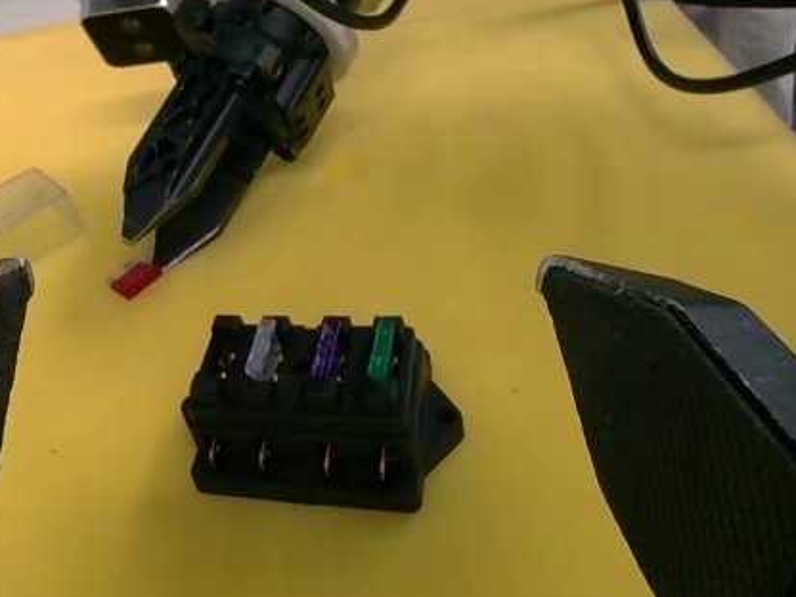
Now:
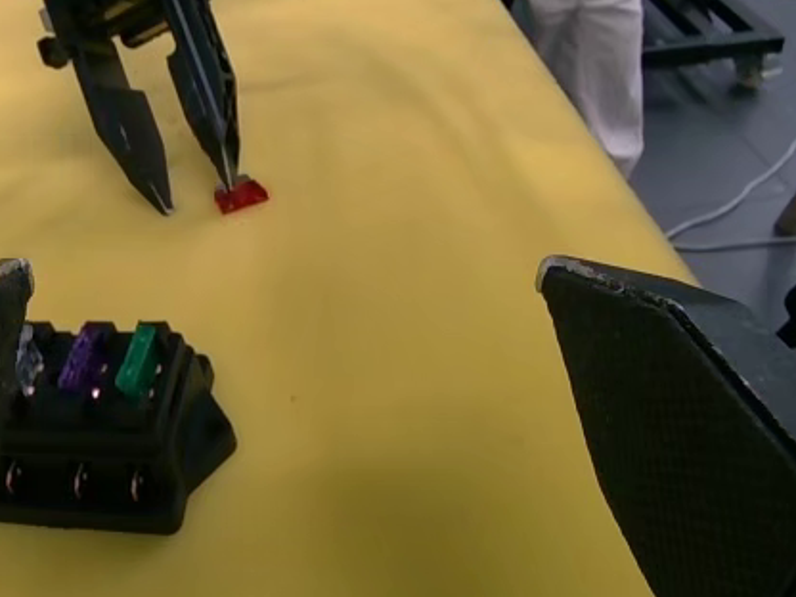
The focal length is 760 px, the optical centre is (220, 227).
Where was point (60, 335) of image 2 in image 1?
[296, 328]
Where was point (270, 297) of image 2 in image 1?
[476, 297]
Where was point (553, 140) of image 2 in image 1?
[748, 144]
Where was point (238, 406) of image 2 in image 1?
[462, 396]
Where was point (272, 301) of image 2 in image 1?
[478, 300]
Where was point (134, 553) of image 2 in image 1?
[382, 526]
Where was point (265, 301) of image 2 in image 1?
[471, 300]
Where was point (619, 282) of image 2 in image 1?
on the gripper
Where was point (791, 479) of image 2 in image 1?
on the gripper
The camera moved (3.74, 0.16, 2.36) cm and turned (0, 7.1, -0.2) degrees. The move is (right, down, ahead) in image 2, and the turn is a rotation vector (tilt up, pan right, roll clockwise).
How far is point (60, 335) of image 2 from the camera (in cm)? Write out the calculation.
Same point in image 1: (296, 328)
Lens distortion: small
Without the rotation = (296, 328) rotated by (0, -7.1, 0.2) degrees = (201, 328)
Shift in x = 201 − 60 = 141 px
Pixels from centre = 201 − 220 = -19 px
Depth = (focal length × move right − pixels from centre × move ahead) ÷ shift = (760 × 3.74 − (-19) × 2.36) ÷ 141 = (2842.4 − (-44.84)) ÷ 141 = 2887.24 ÷ 141 = 20.5 cm
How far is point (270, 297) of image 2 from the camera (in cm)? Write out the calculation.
Same point in image 1: (476, 297)
Lens distortion: small
Without the rotation = (476, 297) rotated by (0, -7.1, 0.2) degrees = (375, 295)
Shift in x = 375 − 270 = 105 px
Pixels from centre = 375 − 220 = 155 px
Depth = (focal length × move right − pixels from centre × move ahead) ÷ shift = (760 × 3.74 − 155 × 2.36) ÷ 105 = (2842.4 − 365.8) ÷ 105 = 2476.6 ÷ 105 = 23.6 cm
